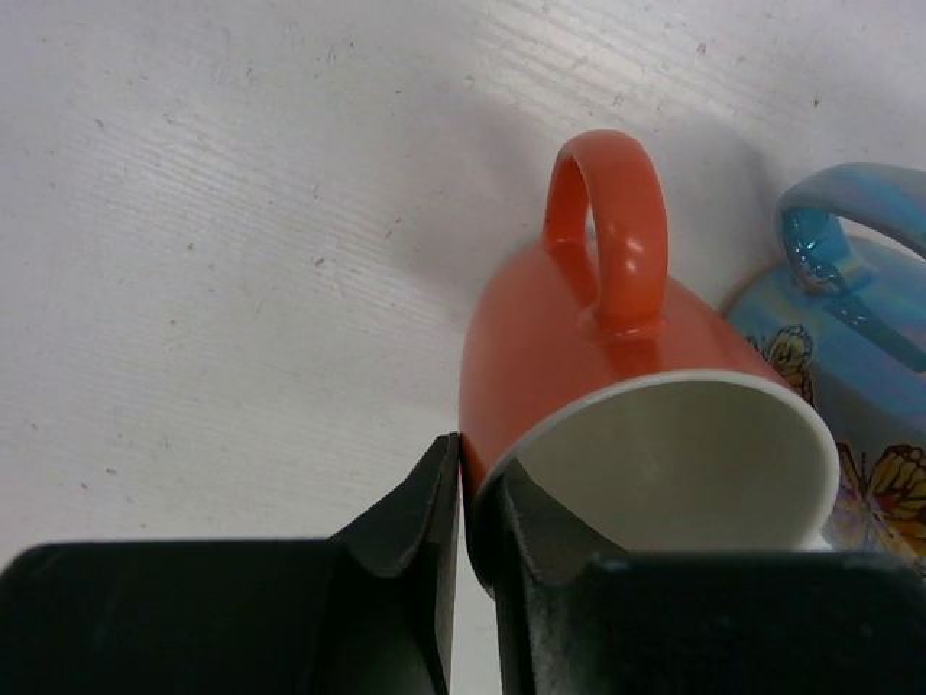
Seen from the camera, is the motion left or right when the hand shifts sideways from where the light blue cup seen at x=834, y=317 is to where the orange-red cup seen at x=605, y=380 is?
left
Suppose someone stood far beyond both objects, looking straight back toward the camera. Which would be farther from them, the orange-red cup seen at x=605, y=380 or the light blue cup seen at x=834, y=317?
the orange-red cup
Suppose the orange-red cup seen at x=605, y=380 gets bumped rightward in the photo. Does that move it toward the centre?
no
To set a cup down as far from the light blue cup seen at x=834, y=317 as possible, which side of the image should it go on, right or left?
left
